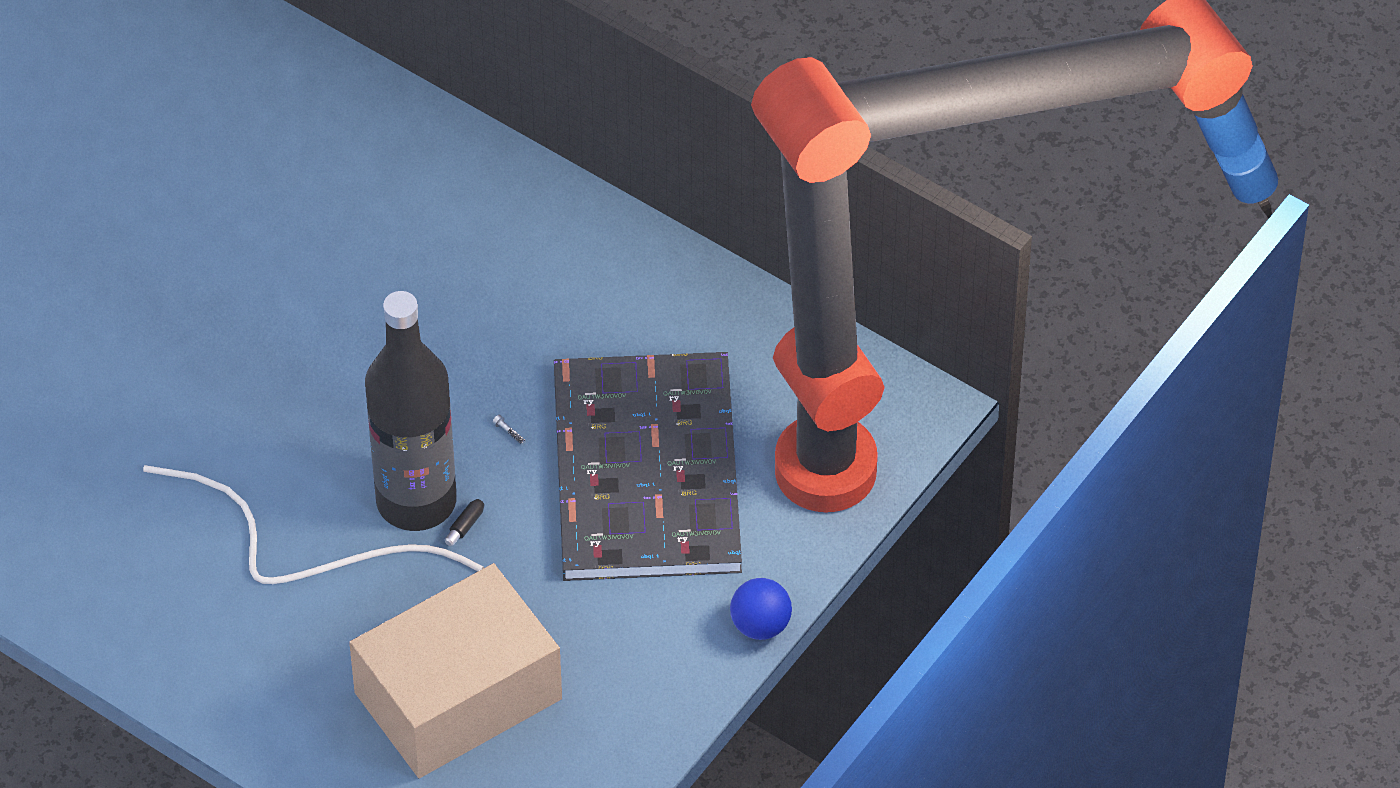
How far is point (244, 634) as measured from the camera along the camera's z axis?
4838 mm

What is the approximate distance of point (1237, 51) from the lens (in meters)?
4.72

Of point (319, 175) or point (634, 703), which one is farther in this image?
point (319, 175)

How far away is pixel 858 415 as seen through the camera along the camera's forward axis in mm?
4817

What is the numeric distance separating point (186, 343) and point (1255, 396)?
1.05 metres

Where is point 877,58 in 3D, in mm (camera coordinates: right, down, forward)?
(213, -403, 6308)

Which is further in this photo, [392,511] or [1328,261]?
[1328,261]

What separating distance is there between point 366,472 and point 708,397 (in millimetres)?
331

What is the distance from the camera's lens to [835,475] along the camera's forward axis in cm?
489.9

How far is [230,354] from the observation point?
5.03m

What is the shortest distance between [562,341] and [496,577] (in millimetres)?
347

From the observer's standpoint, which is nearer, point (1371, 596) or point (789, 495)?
point (789, 495)

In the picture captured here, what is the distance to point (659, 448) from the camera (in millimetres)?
4938

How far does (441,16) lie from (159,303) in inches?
15.50

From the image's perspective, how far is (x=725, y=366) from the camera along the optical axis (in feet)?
16.39

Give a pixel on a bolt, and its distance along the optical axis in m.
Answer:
(508, 429), 4.964 m

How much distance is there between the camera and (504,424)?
4.97m

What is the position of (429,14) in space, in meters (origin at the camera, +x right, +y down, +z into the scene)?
(-0.264, -0.371, 5.136)

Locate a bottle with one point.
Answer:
(410, 424)
